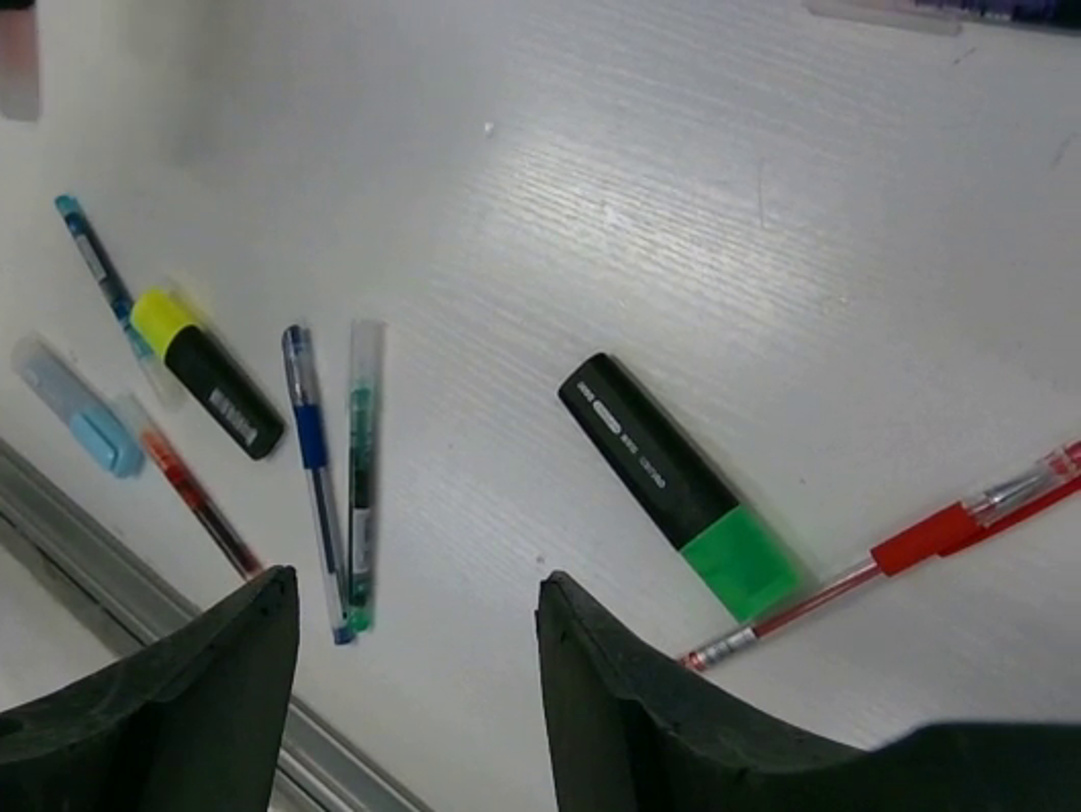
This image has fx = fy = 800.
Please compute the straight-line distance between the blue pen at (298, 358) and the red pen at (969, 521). About 0.269 metres
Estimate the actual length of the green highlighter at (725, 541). About 0.105 metres
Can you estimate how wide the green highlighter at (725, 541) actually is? About 0.026 metres
